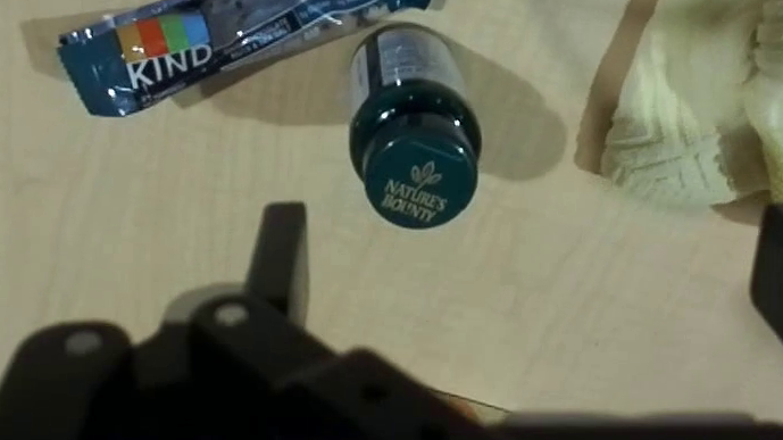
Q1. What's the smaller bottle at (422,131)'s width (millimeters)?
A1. 47

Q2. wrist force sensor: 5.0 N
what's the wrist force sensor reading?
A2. 5.0 N

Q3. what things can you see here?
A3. there's a kind bar, a nature's bounty bottle, something pale yellow and crumpled like cloth, and parts of a dark gripper.

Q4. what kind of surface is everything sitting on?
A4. a light wood-look surface

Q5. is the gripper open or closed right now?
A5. it's open, with its fingers spread wide apart.

